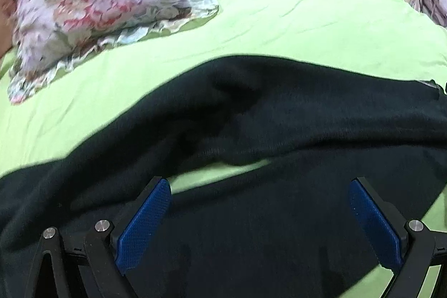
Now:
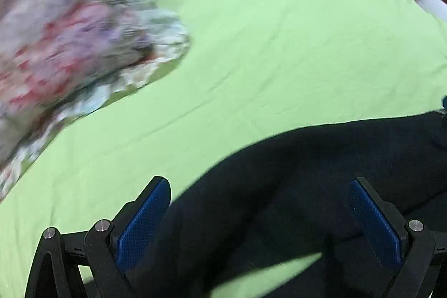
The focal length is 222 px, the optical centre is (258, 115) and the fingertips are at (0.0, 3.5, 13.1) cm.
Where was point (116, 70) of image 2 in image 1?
[156, 20]
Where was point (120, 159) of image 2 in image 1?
[143, 73]
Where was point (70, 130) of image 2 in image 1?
[108, 53]
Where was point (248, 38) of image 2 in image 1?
[265, 14]
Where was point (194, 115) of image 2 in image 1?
[209, 54]
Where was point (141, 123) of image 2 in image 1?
[167, 54]
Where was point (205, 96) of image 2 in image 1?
[220, 44]
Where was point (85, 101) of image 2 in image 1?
[126, 35]
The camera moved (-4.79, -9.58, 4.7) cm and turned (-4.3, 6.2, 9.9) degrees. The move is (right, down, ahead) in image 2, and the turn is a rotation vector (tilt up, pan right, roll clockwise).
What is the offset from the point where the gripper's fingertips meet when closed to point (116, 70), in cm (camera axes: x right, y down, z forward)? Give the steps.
Match in image 1: (156, 20)
Lens distortion: too large to triangulate
Estimated depth ≈ 25.4 cm
Right of the camera ≈ -19.6 cm
Down from the camera ≈ -6.1 cm
Offset = (right, down, depth) − fingertips = (-19.6, -6.1, 25.4) − (0.0, 3.5, 13.1) = (-19.6, -9.6, 12.3) cm
Is that point where the fingertips would close? no
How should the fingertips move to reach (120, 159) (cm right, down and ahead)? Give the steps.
Match in image 1: (143, 73)
Lens distortion: too large to triangulate
Estimated depth ≈ 20.5 cm
Right of the camera ≈ -15.2 cm
Down from the camera ≈ 4.9 cm
Offset = (right, down, depth) − fingertips = (-15.2, 4.9, 20.5) − (0.0, 3.5, 13.1) = (-15.2, 1.4, 7.4) cm
Is that point where the fingertips would close? no
